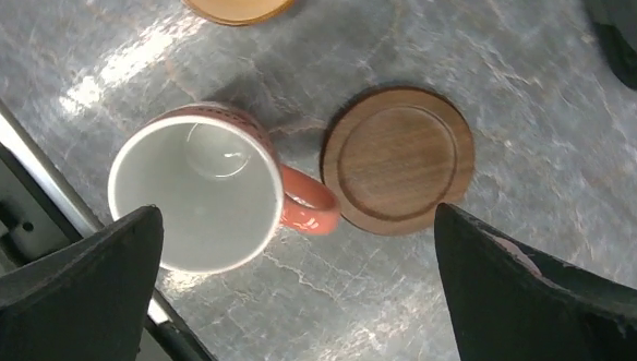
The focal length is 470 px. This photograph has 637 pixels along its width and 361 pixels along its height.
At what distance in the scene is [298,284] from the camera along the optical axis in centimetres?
30.1

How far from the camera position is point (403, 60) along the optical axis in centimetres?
26.0

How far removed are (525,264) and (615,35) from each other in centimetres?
20.2

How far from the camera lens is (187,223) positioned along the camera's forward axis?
0.22 metres

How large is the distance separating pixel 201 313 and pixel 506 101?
22.7 centimetres

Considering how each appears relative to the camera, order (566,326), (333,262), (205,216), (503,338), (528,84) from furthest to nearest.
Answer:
(333,262) → (528,84) → (205,216) → (503,338) → (566,326)

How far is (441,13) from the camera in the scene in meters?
0.25

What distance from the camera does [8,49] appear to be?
0.24 metres

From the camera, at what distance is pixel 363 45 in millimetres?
256

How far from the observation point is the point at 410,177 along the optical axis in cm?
27.7

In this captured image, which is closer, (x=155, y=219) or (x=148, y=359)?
(x=155, y=219)

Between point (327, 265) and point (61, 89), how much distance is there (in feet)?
0.61

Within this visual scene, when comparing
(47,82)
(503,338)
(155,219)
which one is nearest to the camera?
(503,338)

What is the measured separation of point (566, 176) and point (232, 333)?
231 mm

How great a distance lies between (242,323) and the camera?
1.008 ft

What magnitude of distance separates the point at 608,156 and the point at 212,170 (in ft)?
0.78

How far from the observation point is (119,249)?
114 mm

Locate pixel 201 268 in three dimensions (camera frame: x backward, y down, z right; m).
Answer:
(-0.195, 0.036, -0.049)

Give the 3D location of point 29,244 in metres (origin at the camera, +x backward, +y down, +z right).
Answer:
(-0.272, 0.038, -0.170)

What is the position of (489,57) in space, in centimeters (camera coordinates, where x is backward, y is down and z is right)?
(-26.3, -6.9, 9.5)

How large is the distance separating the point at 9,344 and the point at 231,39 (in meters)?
0.20

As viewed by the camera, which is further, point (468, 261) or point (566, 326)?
point (468, 261)

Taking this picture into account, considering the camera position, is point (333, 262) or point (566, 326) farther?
point (333, 262)
